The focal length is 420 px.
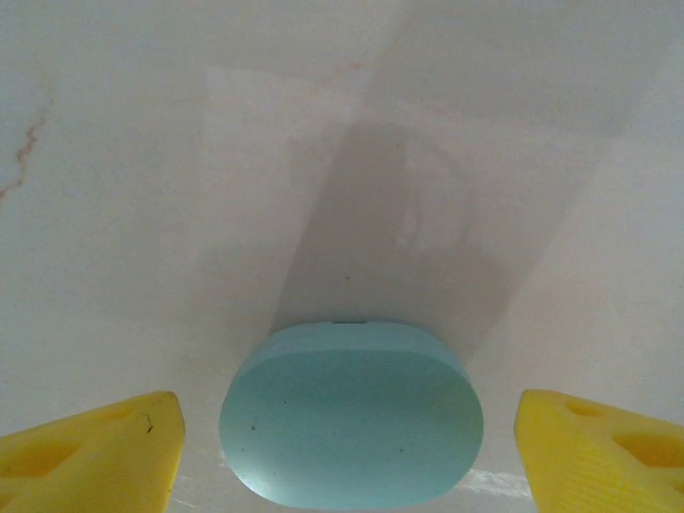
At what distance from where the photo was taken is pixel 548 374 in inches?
4.51

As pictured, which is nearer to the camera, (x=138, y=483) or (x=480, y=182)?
(x=138, y=483)

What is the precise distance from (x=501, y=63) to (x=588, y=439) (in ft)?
0.268

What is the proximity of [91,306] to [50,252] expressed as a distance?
17 mm

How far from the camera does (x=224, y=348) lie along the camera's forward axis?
11.4 centimetres

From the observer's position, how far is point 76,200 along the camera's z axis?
4.17 inches

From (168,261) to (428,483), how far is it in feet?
0.271

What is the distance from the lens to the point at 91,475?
0.062 meters

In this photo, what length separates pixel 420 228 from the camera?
0.350ft

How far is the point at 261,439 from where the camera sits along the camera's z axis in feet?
0.300

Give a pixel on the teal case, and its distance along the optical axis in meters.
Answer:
(351, 417), 0.090 meters

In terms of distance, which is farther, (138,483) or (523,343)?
(523,343)

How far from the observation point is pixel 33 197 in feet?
0.347

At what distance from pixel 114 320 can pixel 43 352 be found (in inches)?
0.91

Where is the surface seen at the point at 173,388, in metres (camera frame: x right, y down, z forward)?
(-0.047, 0.037, 0.116)

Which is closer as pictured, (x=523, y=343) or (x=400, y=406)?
(x=400, y=406)

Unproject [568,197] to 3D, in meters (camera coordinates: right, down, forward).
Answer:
(0.057, -0.014, 0.105)

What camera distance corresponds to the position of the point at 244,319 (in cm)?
11.2
